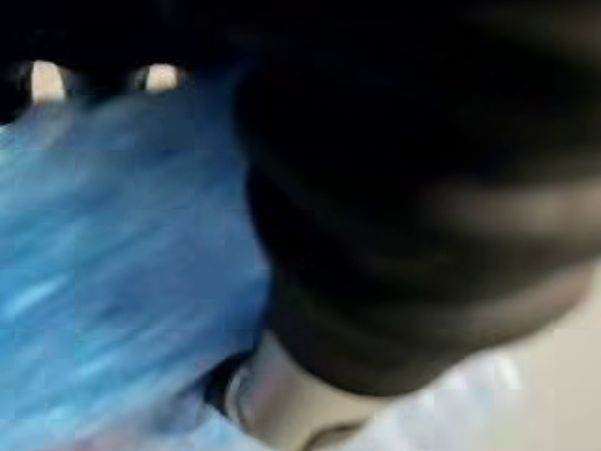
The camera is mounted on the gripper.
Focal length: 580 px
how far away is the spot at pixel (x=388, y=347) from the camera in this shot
65 mm
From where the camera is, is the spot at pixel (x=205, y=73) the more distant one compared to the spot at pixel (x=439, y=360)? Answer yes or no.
yes
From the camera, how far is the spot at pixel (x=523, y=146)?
46 mm
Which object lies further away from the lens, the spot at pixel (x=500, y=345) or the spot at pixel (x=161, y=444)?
the spot at pixel (x=161, y=444)
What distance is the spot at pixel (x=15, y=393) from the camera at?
94 mm
